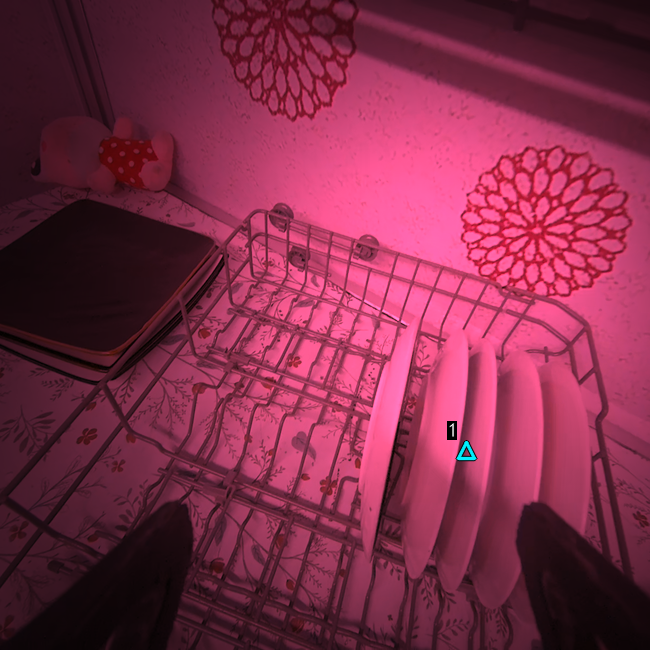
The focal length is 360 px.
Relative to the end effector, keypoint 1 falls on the right.
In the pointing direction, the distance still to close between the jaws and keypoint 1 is 10.2 cm.
